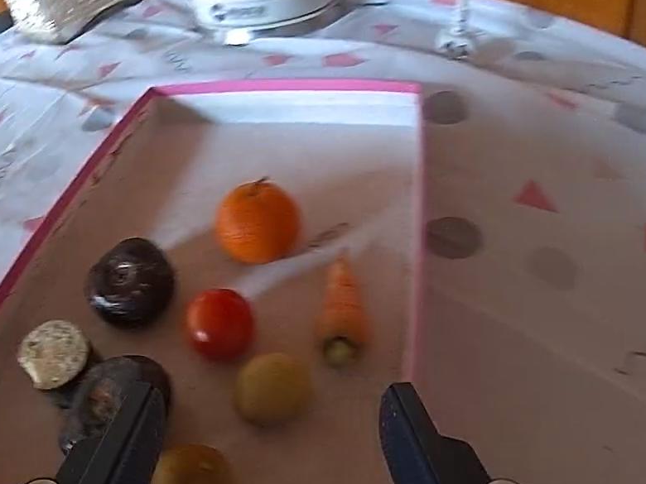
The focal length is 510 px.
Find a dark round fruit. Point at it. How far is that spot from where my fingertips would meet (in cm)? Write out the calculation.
Where the fingertips would meet: at (273, 397), depth ≈ 12.9 cm
Dark round fruit: at (132, 282), depth ≈ 21.9 cm
Ahead = object depth - fingertip depth = 21.9 - 12.9 = 9.0 cm
Right of the fingertips ≈ -6.2 cm
Down from the fingertips ≈ -2.6 cm
Distance = √(ahead² + right² + down²) = √(9.0² + (-6.2)² + (-2.6)²) = 11.2 cm
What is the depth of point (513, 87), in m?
0.302
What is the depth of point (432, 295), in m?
0.223
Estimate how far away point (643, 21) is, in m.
0.323
